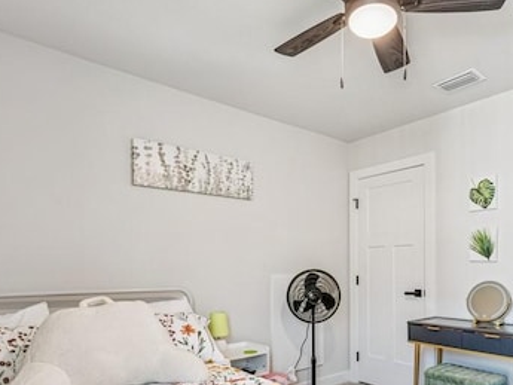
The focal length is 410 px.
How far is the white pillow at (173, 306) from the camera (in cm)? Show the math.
Edge pixels: (150, 307), (190, 304)
Physical span ≈ 26.3 cm
Span in pixels = √((190 − 150)² + (307 − 304)²) = 40 px
Distance from the camera = focal length × physical span / span in pixels = 410 × 26.3 / 40 = 269.6 cm
